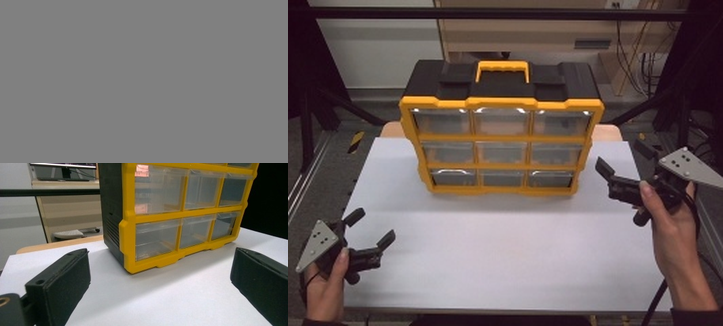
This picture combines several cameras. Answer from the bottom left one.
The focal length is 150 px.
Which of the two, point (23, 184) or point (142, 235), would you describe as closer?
point (142, 235)

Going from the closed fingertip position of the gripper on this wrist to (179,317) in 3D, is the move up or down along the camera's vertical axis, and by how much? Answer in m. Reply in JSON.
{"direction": "down", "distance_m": 0.099}

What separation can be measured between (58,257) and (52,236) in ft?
3.797

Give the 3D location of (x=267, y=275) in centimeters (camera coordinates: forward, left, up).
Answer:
(6.9, -5.8, -1.5)

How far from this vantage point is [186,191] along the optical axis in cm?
30.2

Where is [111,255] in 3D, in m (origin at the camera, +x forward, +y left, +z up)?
(0.377, 0.085, -0.027)

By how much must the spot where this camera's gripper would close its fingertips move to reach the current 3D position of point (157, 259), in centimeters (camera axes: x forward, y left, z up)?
(20.7, -1.9, -2.5)

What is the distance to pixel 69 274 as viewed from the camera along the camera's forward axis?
70 mm

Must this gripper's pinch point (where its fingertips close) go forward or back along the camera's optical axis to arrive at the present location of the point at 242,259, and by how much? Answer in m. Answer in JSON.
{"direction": "back", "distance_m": 0.029}

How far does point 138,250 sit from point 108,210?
10.8 centimetres

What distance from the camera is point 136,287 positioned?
10.65 inches

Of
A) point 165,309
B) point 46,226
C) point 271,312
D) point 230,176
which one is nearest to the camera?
point 271,312

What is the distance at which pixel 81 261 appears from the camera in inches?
3.18

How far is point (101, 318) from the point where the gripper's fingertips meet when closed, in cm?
15.4

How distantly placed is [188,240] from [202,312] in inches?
7.55

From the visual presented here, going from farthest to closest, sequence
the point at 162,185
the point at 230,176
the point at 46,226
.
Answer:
the point at 46,226 > the point at 230,176 > the point at 162,185

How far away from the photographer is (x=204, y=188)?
333 millimetres

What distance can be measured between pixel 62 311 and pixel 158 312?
7.23 inches

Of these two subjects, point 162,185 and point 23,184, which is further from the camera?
point 23,184

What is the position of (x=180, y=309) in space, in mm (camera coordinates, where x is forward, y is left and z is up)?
(227, -56, -101)

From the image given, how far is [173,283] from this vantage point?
284 millimetres

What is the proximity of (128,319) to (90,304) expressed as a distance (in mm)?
67

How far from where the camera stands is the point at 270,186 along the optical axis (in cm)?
84.9

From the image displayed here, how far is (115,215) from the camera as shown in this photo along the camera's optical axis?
28.4cm

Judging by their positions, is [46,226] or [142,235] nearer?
[142,235]

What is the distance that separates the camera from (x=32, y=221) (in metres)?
1.171

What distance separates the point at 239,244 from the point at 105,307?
44.1 cm
